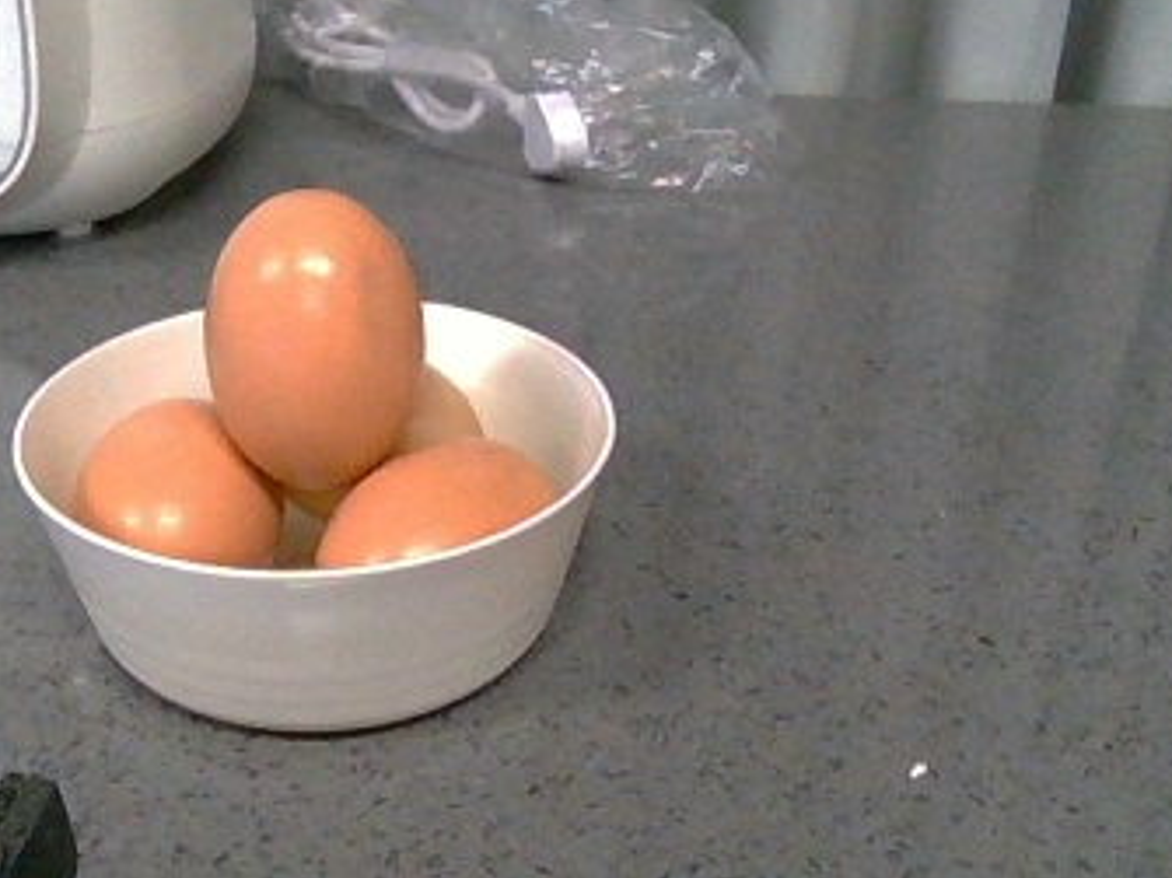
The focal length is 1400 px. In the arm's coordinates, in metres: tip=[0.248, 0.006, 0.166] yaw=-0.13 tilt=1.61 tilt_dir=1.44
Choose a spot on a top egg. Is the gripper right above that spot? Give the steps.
Top egg: at (313, 330)
Going straight down, the gripper lands: below the image
Offset right in the image ≈ -0.044 m
Offset up in the image ≈ 0.166 m
Image right, in the arm's axes = (cos(yaw), sin(yaw)) = (cos(-0.13), sin(-0.13)) = (0.992, -0.130)
Image up, in the arm's axes = (-sin(yaw), cos(yaw)) = (0.130, 0.992)
Move = offset right × image right + offset up × image up = -0.044 × (0.992, -0.130) + 0.166 × (0.130, 0.992) = (-0.022, 0.170) m
New position = tip + move = (0.248, 0.006) + (-0.022, 0.170) = (0.226, 0.176) m
Length of the move = √((-0.022)² + 0.170²) = 0.171 m
Lined up (within 0.02 m)? 0.171 ≥ 0.02, so no
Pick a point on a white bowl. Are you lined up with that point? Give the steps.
White bowl: at (369, 645)
Going straight down, the gripper lands: below the image
Offset right in the image ≈ -0.033 m
Offset up in the image ≈ 0.128 m
Image right, in the arm's axes = (cos(yaw), sin(yaw)) = (cos(-0.13), sin(-0.13)) = (0.992, -0.130)
Image up, in the arm's axes = (-sin(yaw), cos(yaw)) = (0.130, 0.992)
Move = offset right × image right + offset up × image up = -0.033 × (0.992, -0.130) + 0.128 × (0.130, 0.992) = (-0.016, 0.131) m
New position = tip + move = (0.248, 0.006) + (-0.016, 0.131) = (0.232, 0.137) m
Length of the move = √((-0.016)² + 0.131²) = 0.132 m
Lined up (within 0.02 m)? 0.132 ≥ 0.02, so no
